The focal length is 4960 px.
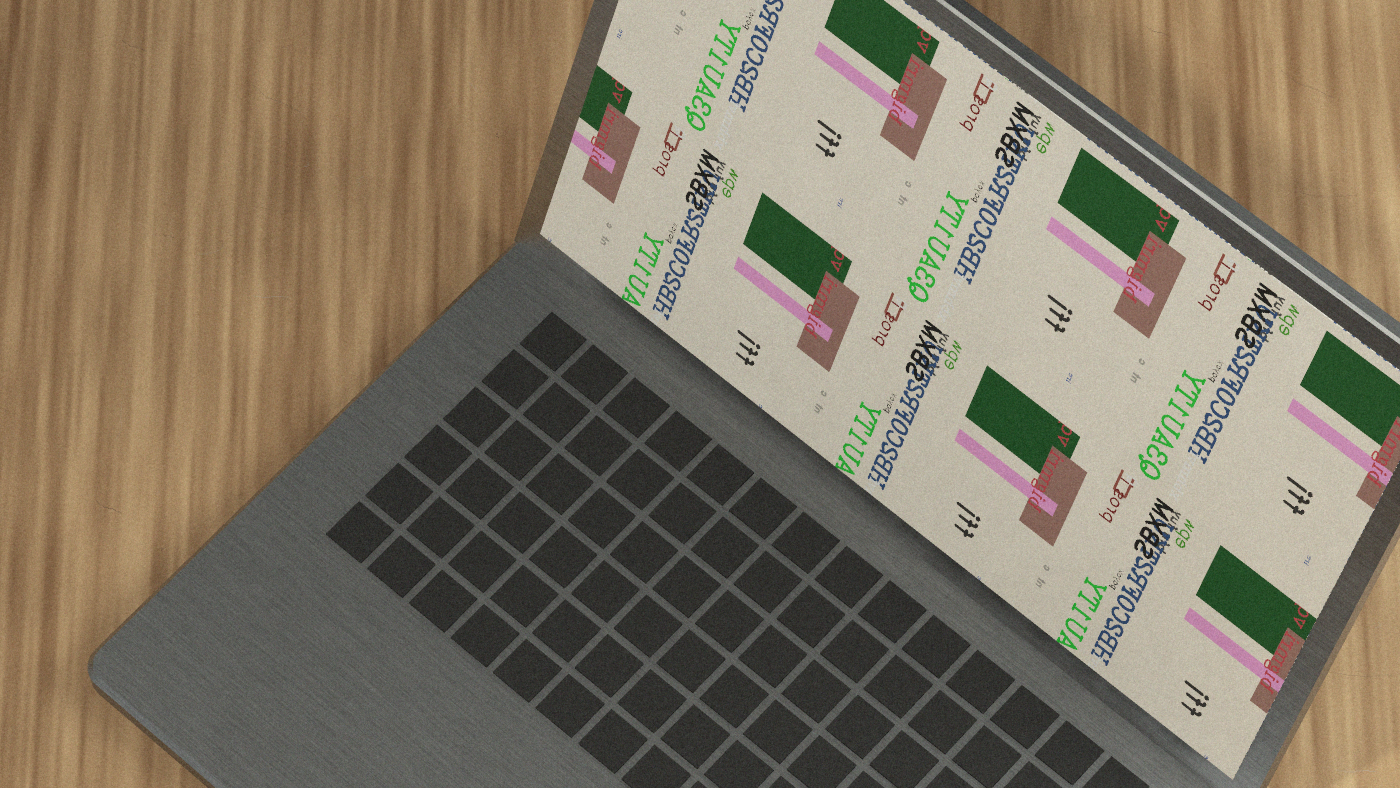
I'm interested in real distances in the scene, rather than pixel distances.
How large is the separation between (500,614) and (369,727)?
5.8 centimetres

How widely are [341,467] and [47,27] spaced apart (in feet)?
0.696

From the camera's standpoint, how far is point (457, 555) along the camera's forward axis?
164.5 centimetres

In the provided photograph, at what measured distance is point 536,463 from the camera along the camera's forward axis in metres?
1.660

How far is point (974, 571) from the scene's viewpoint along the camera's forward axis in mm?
1628

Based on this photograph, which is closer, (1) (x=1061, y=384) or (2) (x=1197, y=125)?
(1) (x=1061, y=384)

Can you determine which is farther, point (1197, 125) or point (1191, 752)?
point (1197, 125)

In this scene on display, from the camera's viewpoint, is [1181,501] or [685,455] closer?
[1181,501]

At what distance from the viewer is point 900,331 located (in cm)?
160.2

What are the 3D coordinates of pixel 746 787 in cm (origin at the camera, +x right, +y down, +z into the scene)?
(1.5, 12.7, 160.5)

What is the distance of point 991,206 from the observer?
155.4 centimetres

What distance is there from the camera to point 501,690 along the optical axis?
162.4 cm

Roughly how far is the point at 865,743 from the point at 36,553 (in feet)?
0.943

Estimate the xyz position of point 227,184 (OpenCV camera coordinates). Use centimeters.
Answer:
(-16.4, -7.3, 172.5)

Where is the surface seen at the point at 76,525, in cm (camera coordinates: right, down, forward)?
(-21.0, 4.4, 166.7)

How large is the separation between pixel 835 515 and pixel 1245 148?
0.205 metres

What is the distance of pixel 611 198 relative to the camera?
65.38 inches

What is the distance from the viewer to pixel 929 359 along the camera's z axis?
5.247 feet

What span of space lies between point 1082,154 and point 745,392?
188 millimetres

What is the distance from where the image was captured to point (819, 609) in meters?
1.633

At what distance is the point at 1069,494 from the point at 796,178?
13.5cm
